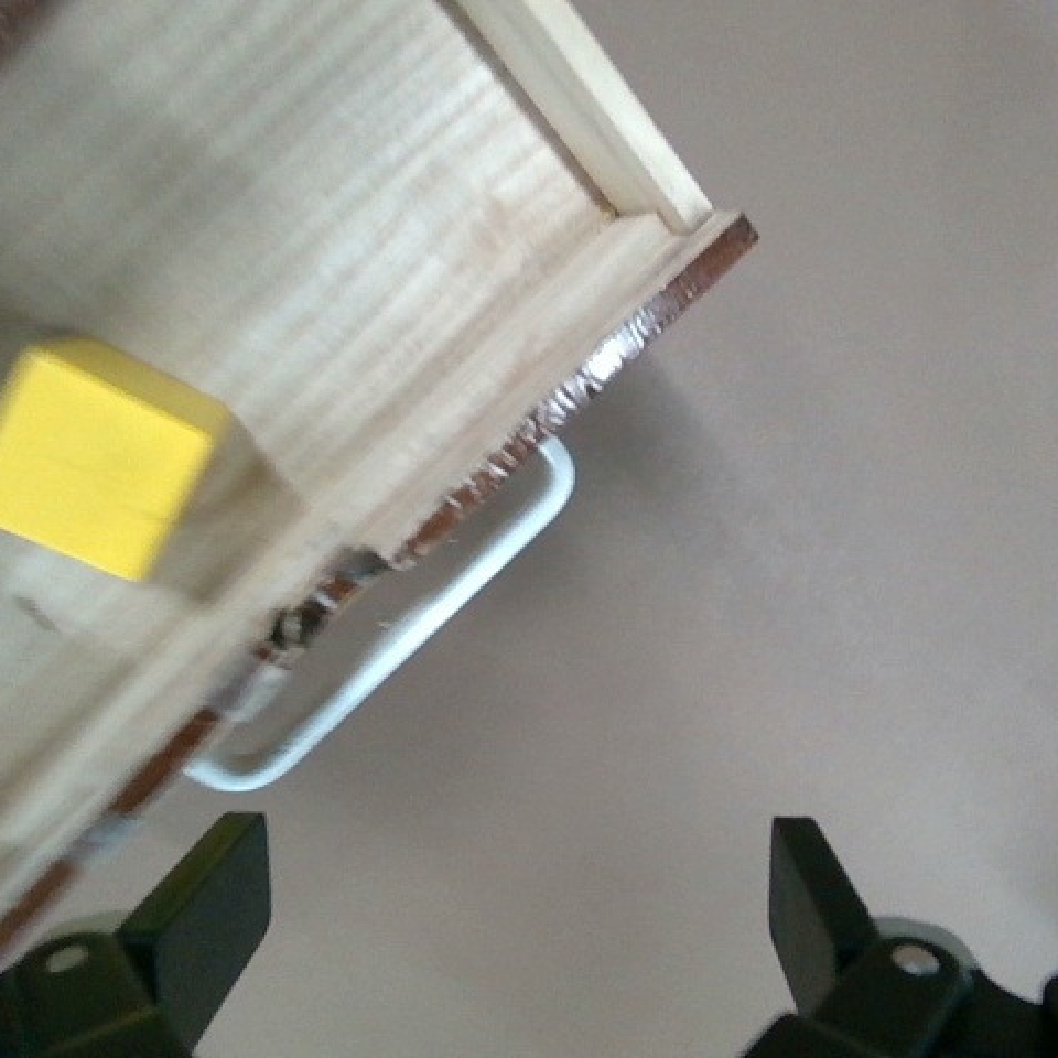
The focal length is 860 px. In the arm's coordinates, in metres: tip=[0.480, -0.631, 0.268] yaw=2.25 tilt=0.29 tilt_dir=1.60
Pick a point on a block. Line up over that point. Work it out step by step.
Block: pixel (93, 450)
Where the gripper would land: (419, 525)
Error right in the image ≈ -0.095 m
Error up in the image ≈ 0.069 m
Image right, in the arm's axes = (cos(yaw), sin(yaw)) = (cos(2.25), sin(2.25)) = (-0.628, 0.778)
Image up, in the arm's axes = (-sin(yaw), cos(yaw)) = (-0.778, -0.628)
Move = error right * image right + error up * image up = -0.095 * (-0.628, 0.778) + 0.069 * (-0.778, -0.628) = (0.006, -0.117) m
New position = tip + move = (0.480, -0.631) + (0.006, -0.117) = (0.486, -0.748) m
Distance to move = sqrt(0.006^2 + (-0.117)^2) = 0.117 m
Lined up to begin with (within 0.02 m)? 0.117 >= 0.02, so no
